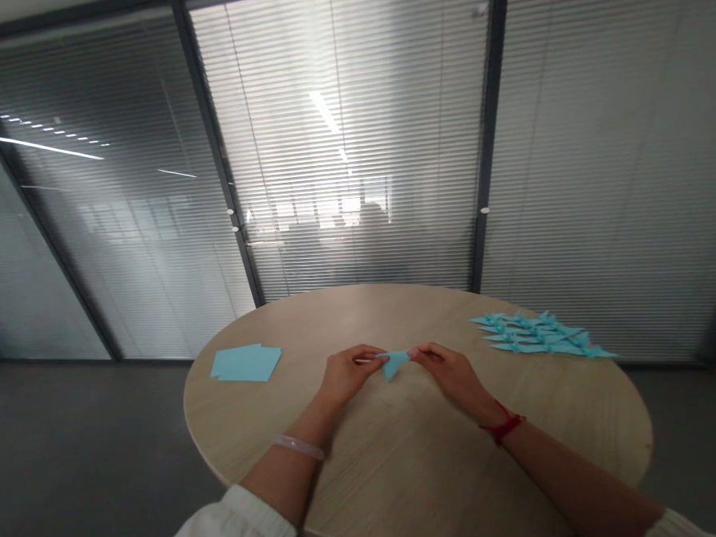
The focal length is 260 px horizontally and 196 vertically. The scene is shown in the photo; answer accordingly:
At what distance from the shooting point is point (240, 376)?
1.561 ft

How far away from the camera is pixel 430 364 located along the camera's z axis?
0.381 meters

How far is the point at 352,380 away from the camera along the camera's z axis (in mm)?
361

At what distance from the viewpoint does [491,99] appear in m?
0.970

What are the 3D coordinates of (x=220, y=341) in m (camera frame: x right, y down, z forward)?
(-0.352, 0.247, 0.618)

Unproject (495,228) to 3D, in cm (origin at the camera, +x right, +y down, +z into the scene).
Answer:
(59.3, -23.4, 118.8)

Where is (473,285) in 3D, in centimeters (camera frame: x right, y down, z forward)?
(56.0, 11.3, 132.1)

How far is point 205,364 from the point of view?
0.518 m

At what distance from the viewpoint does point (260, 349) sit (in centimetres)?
57.4

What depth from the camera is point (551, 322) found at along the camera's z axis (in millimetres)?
644

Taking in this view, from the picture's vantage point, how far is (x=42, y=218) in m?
1.265

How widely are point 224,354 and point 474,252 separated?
1.134 meters

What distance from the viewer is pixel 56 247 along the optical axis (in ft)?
4.355
